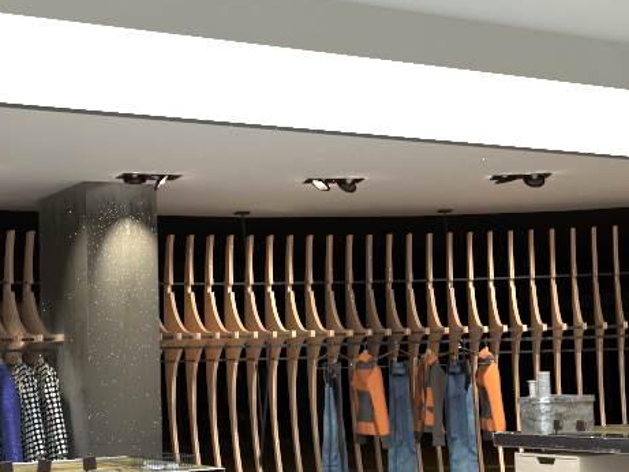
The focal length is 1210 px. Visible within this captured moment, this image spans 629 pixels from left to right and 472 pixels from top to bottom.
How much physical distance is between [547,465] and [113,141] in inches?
139

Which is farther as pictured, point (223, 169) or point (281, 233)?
point (281, 233)

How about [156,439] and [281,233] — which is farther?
[281,233]

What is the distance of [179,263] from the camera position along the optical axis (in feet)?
61.3

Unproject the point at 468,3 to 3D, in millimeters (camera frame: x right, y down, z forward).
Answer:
(666, -1008, 5334)

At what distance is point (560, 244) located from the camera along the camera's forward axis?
1783 centimetres

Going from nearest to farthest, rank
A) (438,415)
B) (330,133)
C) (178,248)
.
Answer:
(330,133) → (438,415) → (178,248)

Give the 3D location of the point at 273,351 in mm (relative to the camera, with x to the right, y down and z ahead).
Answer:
(-396, 1111, 11620)

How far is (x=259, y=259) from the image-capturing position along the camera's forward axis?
1862 centimetres

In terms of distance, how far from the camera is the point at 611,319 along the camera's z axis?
23001mm

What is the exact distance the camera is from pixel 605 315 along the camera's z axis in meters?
23.1

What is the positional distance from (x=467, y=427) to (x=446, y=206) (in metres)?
2.26

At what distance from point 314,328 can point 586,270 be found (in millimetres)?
12313

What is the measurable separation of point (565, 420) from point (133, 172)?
12.5 ft

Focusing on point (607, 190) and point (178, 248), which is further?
point (178, 248)

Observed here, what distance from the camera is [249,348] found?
38.4 feet

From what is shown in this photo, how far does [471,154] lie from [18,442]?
13.8 feet

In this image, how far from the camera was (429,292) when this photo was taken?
12.1 m

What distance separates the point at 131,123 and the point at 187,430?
39.2 ft

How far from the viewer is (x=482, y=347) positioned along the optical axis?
26.1m

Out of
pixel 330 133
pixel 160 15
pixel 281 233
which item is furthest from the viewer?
pixel 281 233

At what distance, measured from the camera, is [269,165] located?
9.34 metres

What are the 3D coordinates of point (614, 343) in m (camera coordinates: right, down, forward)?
(5.60, 2.01, 22.91)
